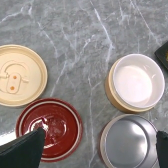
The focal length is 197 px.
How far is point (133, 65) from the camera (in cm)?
41.7
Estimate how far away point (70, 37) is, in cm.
41.4
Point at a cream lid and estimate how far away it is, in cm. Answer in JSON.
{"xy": [11, 75], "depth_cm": 36.2}
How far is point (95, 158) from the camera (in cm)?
38.5
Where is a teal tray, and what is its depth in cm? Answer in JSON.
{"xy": [164, 51], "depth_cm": 44.8}
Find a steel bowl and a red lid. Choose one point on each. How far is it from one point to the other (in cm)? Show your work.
Steel bowl: at (104, 145), depth ~ 33.9 cm
Red lid: at (49, 128), depth ~ 36.5 cm
Gap across the image ~ 10.7 cm
Depth gap = 36.5 - 33.9 = 2.6 cm
Total distance = sqrt(gap across the image**2 + depth gap**2) = sqrt(10.7**2 + 2.6**2) = 11.0 cm
